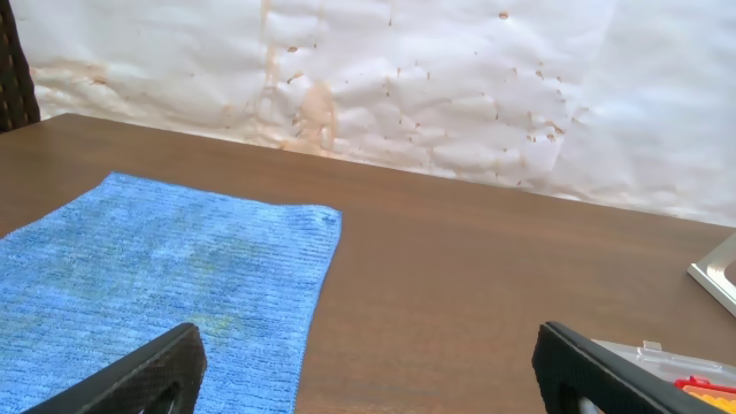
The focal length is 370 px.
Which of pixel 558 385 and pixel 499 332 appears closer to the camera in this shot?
pixel 558 385

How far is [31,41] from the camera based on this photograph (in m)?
0.592

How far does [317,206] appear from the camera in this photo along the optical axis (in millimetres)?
470

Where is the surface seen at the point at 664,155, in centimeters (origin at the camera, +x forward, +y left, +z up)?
(58.3, -48.2, 8.3)

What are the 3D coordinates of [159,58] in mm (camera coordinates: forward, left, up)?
(583, 315, 236)

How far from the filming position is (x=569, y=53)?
1.731 feet

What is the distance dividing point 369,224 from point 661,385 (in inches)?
15.93

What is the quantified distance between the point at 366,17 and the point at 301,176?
0.245m

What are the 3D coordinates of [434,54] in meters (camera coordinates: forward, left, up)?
(0.544, -0.109, 0.225)

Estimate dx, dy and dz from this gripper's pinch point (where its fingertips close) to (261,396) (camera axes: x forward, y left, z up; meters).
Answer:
(0.159, 0.068, -0.094)

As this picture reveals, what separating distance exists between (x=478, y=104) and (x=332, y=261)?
350 millimetres

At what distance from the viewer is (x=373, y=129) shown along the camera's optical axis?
1.979 ft

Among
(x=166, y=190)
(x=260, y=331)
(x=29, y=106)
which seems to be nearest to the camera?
(x=260, y=331)

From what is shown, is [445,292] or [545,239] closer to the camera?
[445,292]

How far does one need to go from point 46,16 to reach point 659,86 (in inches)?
36.60

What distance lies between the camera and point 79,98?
2.061 ft

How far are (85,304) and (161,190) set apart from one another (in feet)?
0.627

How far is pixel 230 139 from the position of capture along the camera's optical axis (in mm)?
634

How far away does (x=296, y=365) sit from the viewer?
0.916 feet

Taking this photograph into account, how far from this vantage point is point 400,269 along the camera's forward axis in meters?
0.398

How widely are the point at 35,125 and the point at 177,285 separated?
1.516 ft

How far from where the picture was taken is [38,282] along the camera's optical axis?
31.0 cm

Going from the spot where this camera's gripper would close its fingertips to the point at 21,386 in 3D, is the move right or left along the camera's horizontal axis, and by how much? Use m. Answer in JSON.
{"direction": "left", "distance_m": 0.216}

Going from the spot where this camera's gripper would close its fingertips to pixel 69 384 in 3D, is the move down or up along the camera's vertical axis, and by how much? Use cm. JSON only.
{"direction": "down", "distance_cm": 8.0}

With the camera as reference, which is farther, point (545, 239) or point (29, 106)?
point (29, 106)

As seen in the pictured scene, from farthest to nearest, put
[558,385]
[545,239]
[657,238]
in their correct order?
[657,238] → [545,239] → [558,385]

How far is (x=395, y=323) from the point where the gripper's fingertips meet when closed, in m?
0.246
